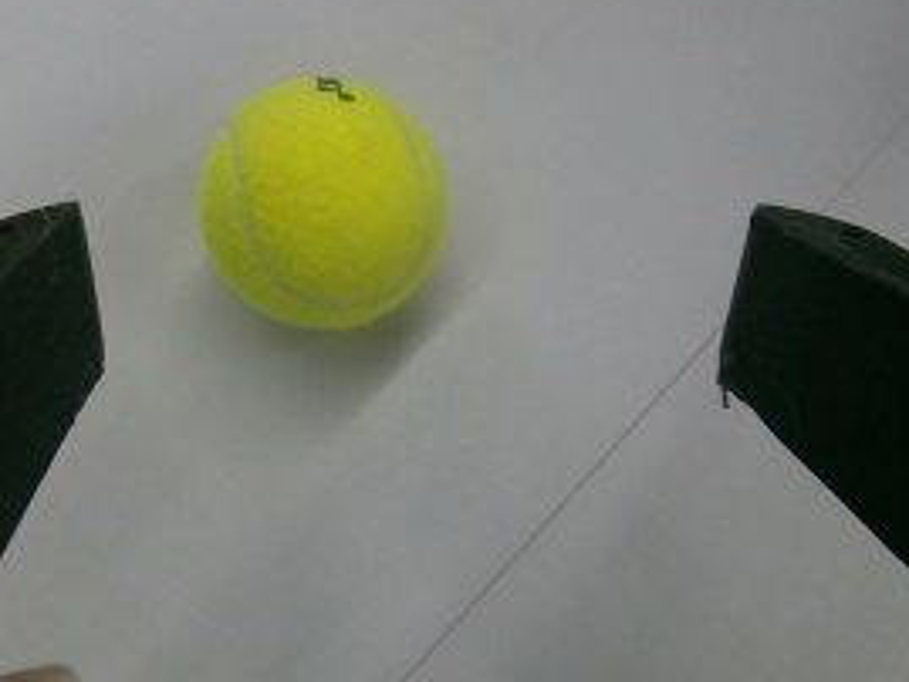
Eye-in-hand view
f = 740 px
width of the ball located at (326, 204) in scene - 0.061 m
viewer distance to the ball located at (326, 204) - 0.167 m
